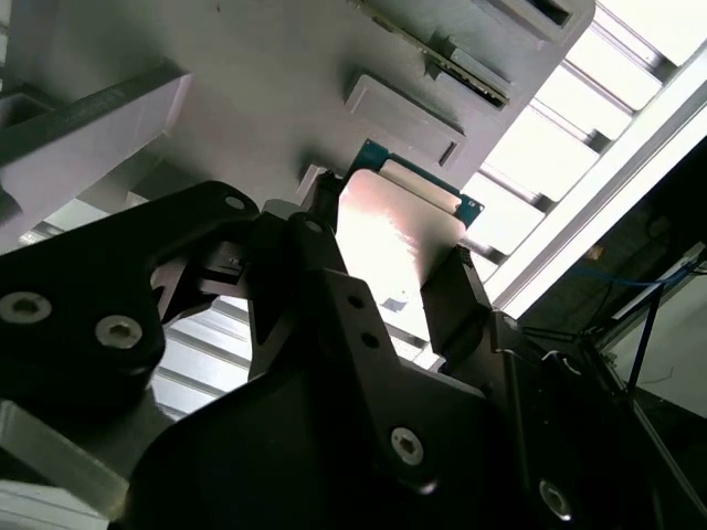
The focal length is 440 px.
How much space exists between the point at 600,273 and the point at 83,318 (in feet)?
4.421

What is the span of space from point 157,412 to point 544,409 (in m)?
0.072

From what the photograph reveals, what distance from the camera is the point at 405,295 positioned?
6.27 inches

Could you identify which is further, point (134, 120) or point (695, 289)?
point (695, 289)

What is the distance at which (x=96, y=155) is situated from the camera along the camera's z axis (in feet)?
0.480

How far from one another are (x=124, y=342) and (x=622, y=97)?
234 millimetres

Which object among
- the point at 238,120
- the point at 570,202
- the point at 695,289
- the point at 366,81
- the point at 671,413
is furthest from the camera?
the point at 671,413

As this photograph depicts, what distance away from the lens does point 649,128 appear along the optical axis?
0.213m

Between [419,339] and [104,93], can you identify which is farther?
[419,339]

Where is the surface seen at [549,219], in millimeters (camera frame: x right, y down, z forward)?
(110, -24, 242)

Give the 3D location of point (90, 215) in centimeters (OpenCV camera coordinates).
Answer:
(-14.8, -2.7, 24.5)

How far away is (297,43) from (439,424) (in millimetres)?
173

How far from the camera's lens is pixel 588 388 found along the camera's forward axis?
0.105 meters

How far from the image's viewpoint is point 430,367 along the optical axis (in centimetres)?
30.5

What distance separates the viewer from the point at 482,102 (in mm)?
181

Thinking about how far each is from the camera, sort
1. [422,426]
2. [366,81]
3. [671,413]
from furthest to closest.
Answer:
[671,413] → [366,81] → [422,426]

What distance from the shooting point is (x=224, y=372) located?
1.026ft

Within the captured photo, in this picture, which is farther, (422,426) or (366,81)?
(366,81)

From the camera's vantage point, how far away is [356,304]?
9.0 cm

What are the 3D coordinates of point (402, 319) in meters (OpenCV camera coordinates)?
(0.033, 0.037, 0.283)

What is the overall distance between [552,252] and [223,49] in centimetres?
20.4

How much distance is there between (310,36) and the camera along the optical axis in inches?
7.41

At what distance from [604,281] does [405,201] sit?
126.2cm
